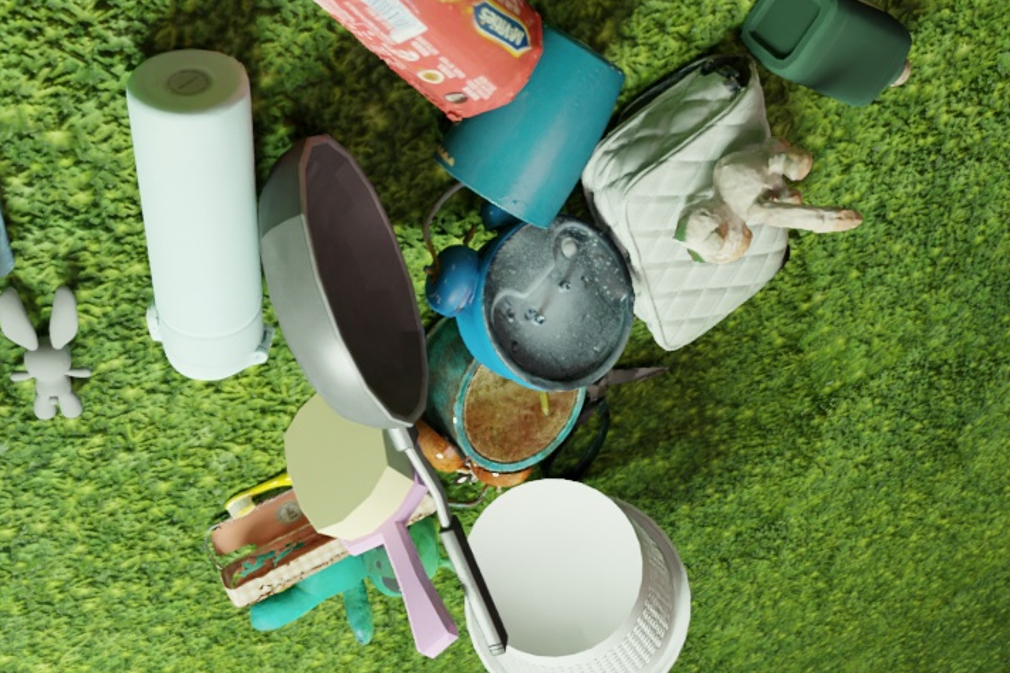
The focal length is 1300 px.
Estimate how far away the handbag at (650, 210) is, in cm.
91.5
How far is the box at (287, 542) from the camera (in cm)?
100.5
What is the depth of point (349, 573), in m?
1.03
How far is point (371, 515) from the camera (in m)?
0.87
